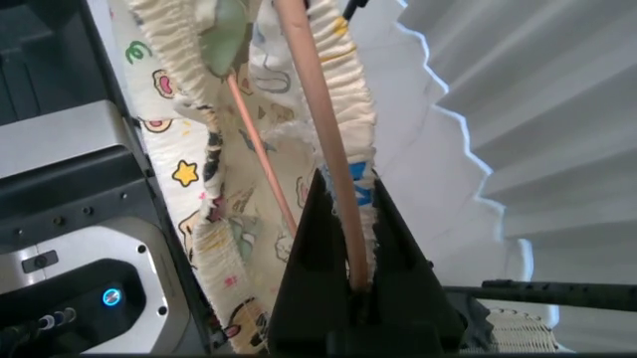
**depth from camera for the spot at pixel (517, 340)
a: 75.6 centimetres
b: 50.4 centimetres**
a: 75.6 centimetres

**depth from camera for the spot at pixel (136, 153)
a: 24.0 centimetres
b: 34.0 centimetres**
b: 34.0 centimetres

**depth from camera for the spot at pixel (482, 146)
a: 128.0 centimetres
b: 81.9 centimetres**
a: 128.0 centimetres

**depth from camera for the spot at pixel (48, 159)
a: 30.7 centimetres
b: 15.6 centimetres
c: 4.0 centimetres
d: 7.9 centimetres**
a: 30.7 centimetres

